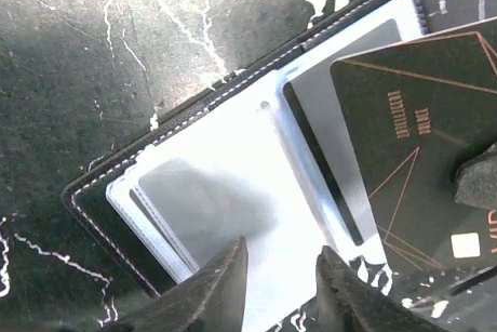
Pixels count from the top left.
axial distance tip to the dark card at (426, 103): 13 mm
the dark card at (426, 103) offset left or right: right 40 mm
